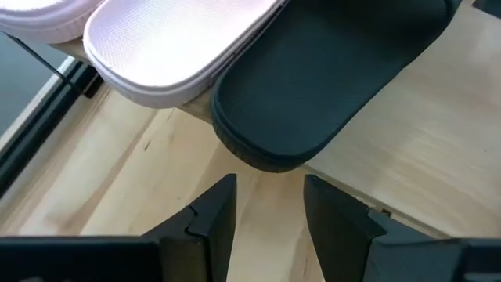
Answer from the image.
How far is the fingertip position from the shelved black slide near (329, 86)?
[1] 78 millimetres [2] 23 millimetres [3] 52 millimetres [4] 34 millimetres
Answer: 1
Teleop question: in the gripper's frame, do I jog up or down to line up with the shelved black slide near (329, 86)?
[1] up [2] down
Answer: 1
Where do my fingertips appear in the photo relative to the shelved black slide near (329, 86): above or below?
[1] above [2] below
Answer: 2
